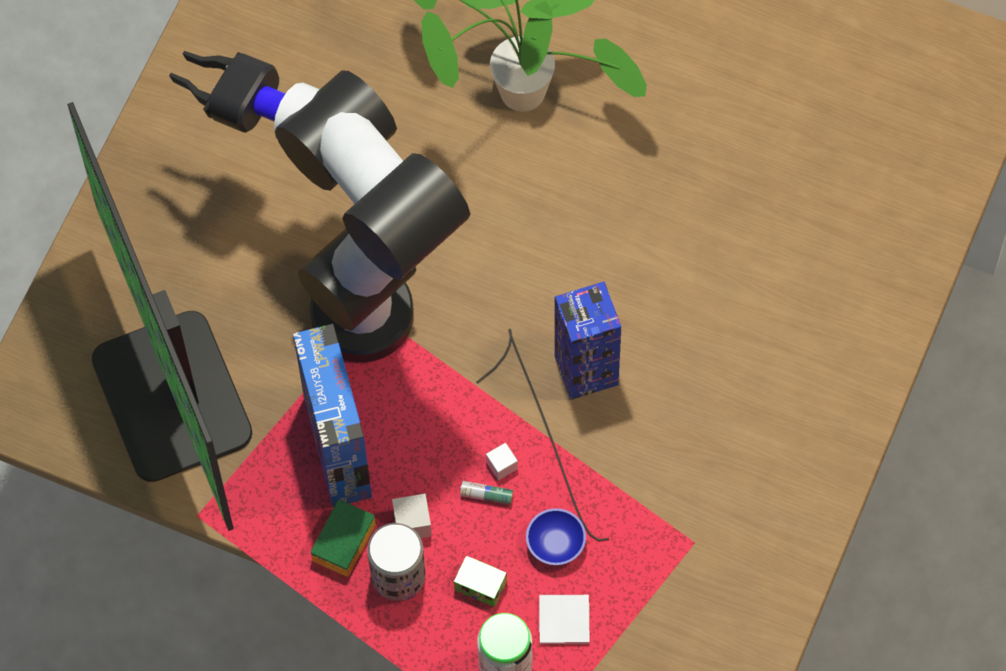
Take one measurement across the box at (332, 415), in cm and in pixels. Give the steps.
True size ≈ 6.2 cm
Edge pixels: (310, 421), (356, 409)
Apparent size = √((356 - 310)² + (421 - 409)²) = 48 px
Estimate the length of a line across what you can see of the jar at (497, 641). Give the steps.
True size ≈ 7.0 cm
Edge pixels: (477, 641), (531, 641)
Apparent size = 531 - 477 = 54 px
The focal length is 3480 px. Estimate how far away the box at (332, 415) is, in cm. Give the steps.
Distance from the camera = focal length × true size / apparent size = 3480 × 6.2 / 48 = 449.5 cm
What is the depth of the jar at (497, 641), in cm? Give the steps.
Distance from the camera = focal length × true size / apparent size = 3480 × 7.0 / 54 = 451.1 cm
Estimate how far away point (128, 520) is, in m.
5.60
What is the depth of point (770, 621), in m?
4.66
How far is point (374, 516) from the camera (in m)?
4.69
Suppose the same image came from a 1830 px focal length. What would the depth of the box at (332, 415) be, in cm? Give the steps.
Distance from the camera = focal length × true size / apparent size = 1830 × 6.2 / 48 = 236.4 cm
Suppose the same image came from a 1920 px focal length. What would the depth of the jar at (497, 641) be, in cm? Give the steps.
Distance from the camera = focal length × true size / apparent size = 1920 × 7.0 / 54 = 248.9 cm
